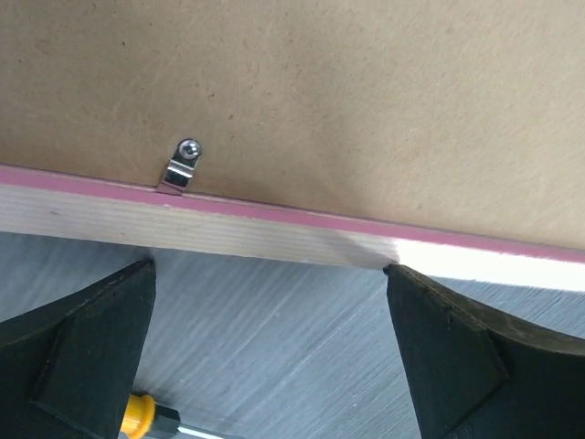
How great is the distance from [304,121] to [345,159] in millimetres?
21

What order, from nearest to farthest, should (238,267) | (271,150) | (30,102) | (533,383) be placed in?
(533,383), (30,102), (271,150), (238,267)

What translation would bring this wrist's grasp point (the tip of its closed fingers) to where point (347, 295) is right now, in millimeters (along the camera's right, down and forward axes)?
(34, 16, 33)

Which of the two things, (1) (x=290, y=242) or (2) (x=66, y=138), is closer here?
(2) (x=66, y=138)

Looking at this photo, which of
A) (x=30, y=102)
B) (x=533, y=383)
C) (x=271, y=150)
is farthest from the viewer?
(x=271, y=150)

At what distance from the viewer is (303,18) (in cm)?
11.0

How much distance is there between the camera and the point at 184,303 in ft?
0.528

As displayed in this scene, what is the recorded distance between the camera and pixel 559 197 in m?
0.173

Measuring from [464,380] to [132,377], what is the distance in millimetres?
97

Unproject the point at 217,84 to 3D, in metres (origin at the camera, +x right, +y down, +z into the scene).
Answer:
(-0.022, -0.039, 0.114)

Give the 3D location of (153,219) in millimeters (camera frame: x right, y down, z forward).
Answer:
(-45, 0, 125)

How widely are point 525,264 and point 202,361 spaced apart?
0.500ft

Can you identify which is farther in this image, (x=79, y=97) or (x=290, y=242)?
(x=290, y=242)

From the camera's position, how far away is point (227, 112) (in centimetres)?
11.9

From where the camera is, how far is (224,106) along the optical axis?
0.388 ft

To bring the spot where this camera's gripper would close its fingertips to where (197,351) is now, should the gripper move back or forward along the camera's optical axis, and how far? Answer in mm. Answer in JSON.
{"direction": "forward", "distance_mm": 29}

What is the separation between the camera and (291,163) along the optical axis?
13.4cm

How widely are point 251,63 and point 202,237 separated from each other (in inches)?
2.28

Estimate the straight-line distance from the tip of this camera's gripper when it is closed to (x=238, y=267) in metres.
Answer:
0.016

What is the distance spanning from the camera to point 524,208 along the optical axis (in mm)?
171

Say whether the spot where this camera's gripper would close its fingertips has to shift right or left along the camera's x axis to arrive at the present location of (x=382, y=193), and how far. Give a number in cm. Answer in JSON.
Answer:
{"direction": "right", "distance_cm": 4.2}

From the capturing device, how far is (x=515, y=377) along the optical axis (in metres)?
0.071

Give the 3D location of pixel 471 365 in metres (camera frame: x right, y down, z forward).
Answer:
(0.039, 0.032, 0.086)

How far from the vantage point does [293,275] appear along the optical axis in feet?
0.550

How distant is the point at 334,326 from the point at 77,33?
15.6cm

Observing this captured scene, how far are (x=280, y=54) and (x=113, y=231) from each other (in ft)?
0.248
